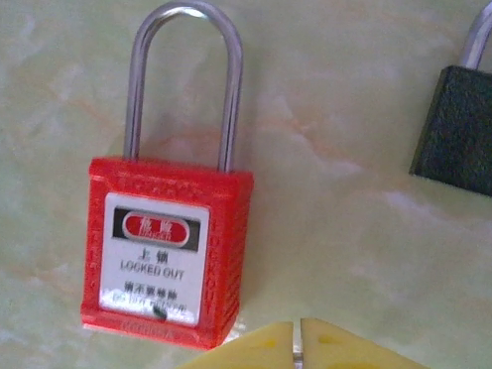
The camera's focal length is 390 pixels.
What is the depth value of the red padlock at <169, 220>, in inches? Estimated at 3.7 in.
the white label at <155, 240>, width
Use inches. Best guess: 1.1 in.
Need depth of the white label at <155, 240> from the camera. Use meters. The camera is 0.096 m from the white label at <155, 240>.
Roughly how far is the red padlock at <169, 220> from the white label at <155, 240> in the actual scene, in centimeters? ~0.6 cm
